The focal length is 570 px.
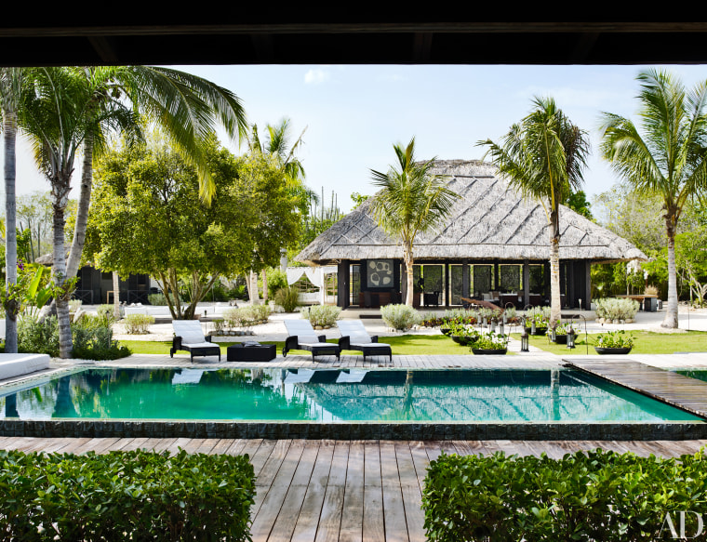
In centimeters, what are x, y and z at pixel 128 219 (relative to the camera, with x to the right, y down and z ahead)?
(-535, -122, 1350)

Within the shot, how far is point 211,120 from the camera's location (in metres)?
10.5

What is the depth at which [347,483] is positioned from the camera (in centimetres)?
415

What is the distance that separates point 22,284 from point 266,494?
8624 millimetres

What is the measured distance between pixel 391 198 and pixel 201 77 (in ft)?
24.3

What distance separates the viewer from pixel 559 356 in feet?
35.3

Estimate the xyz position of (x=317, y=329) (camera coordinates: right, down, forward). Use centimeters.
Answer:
(-105, 171, 1655)

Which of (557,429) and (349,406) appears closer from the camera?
(557,429)

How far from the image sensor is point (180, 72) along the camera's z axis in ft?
34.0

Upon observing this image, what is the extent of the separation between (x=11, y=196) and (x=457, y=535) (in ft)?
36.4

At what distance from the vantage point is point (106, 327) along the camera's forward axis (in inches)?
454

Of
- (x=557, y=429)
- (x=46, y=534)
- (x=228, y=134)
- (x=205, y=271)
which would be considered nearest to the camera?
(x=46, y=534)

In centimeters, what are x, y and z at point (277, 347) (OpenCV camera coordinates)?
(-170, 171, 1270)

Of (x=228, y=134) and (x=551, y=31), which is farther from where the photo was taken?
(x=228, y=134)

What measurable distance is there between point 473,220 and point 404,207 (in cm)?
606

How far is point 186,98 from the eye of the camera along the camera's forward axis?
33.2 ft

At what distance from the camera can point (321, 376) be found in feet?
29.7

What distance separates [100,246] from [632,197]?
29560mm

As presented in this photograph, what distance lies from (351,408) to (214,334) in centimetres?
868

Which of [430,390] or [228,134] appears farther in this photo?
[228,134]

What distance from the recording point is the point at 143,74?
991cm

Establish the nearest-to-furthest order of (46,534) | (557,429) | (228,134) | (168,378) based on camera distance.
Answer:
(46,534), (557,429), (168,378), (228,134)

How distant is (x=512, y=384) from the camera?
8523 millimetres
